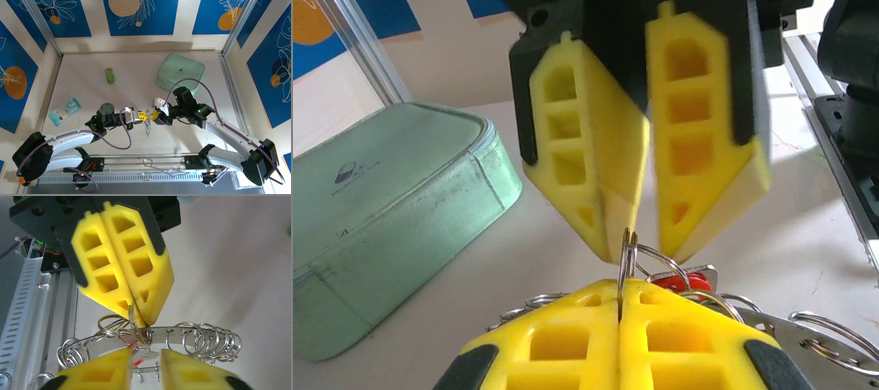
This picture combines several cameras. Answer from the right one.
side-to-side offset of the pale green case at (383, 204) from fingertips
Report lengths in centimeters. 20.3 cm to the left.
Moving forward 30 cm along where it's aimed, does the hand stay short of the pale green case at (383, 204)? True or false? False.
